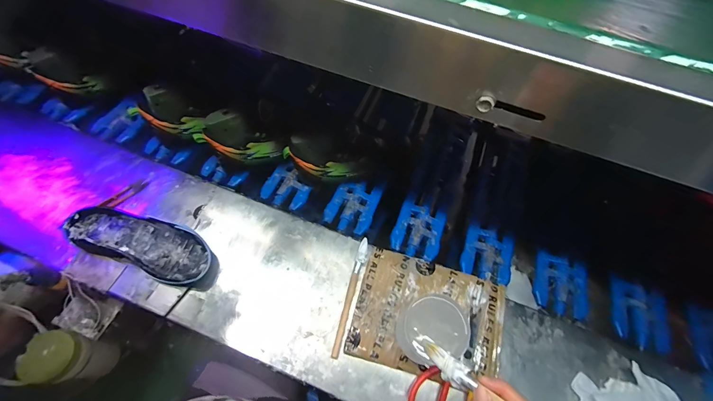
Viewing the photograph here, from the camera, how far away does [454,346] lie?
0.42 m

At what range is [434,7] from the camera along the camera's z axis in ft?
0.92

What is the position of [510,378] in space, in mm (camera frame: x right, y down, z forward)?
(238, 276, 481)

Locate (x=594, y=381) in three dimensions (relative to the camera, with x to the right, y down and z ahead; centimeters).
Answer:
(38.2, 29.1, 49.9)

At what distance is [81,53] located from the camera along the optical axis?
0.68 metres

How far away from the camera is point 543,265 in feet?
2.03

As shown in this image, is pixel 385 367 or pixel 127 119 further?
pixel 127 119

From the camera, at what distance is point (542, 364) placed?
496 millimetres

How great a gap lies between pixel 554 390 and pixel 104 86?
108.0 cm

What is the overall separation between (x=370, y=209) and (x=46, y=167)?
0.64 meters

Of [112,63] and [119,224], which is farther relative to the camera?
[112,63]

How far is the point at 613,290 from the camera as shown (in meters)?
0.61

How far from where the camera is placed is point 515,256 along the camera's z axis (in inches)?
28.16

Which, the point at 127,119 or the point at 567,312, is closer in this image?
the point at 567,312

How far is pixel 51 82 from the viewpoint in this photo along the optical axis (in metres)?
0.64

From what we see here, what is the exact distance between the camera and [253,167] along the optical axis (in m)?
0.67

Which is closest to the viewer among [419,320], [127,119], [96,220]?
[419,320]

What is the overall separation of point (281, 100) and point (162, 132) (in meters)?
0.29

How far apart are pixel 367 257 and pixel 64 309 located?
0.52 meters

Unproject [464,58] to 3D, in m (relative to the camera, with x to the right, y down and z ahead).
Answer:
(0.196, -0.257, 0.565)

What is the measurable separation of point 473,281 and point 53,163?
0.83 metres

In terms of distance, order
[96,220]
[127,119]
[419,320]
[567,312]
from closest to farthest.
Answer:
[419,320], [96,220], [567,312], [127,119]

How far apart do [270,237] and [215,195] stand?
14.1 centimetres
